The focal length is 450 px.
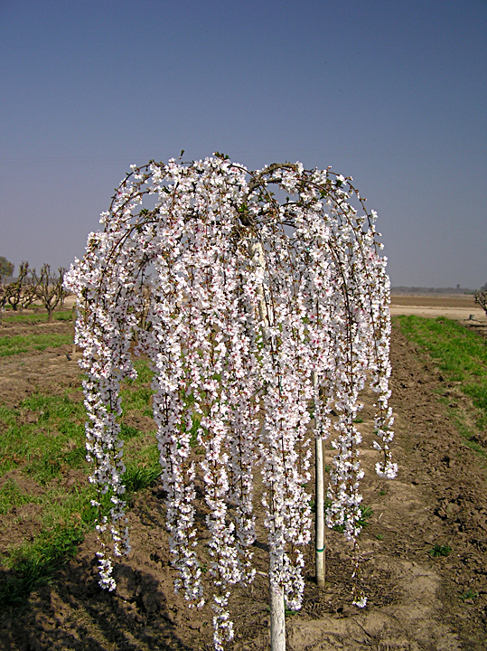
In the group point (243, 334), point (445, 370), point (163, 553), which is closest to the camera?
point (243, 334)

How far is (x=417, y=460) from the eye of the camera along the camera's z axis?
25.0 feet

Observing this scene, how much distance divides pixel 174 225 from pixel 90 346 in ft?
2.91

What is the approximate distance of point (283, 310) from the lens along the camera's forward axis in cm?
262

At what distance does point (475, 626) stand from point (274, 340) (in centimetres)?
340

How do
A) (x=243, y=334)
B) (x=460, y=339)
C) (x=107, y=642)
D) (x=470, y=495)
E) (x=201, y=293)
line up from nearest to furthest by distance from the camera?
(x=201, y=293) → (x=243, y=334) → (x=107, y=642) → (x=470, y=495) → (x=460, y=339)

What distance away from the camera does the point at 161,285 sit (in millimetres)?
2328

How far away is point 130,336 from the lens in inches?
115

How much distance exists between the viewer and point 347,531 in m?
3.15

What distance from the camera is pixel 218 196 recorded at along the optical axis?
99.7 inches

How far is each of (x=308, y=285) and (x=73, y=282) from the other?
152 centimetres

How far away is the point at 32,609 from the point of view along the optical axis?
3941mm

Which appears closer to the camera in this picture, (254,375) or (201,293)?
(201,293)

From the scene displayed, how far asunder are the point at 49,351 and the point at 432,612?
14826 millimetres

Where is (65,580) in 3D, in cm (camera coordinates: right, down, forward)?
(-169, 242, 431)

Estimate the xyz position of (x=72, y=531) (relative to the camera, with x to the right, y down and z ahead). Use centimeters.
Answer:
(-187, 225, 496)

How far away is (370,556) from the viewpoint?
16.4ft

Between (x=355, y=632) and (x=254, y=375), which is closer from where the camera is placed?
(x=254, y=375)

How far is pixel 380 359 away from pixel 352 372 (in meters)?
0.22

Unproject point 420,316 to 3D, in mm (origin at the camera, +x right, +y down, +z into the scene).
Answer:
(15568, -834, 39906)

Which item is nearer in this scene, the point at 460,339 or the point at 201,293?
the point at 201,293

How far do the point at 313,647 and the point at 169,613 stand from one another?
128 centimetres

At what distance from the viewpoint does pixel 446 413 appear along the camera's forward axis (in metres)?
10.2
